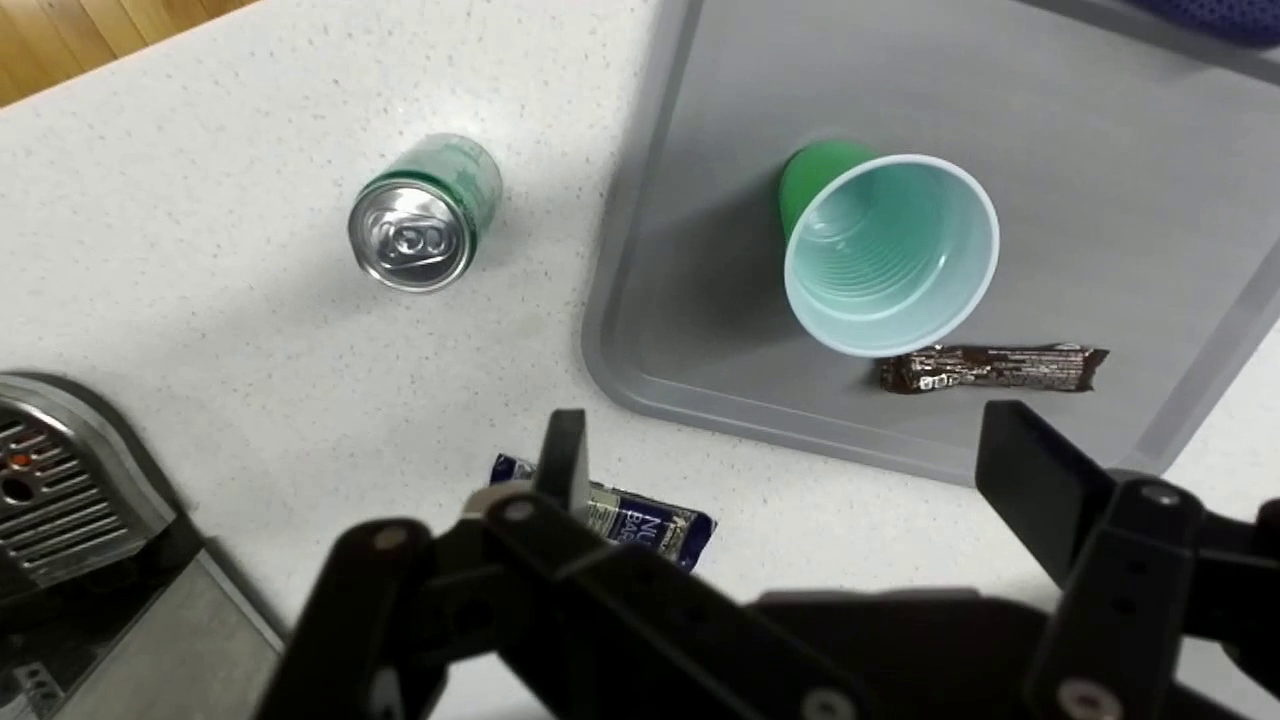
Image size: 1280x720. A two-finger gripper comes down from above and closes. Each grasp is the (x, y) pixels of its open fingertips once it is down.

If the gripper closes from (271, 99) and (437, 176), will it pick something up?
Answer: No

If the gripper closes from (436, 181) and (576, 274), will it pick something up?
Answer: No

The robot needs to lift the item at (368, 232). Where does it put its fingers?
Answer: [[357, 161], [491, 270]]

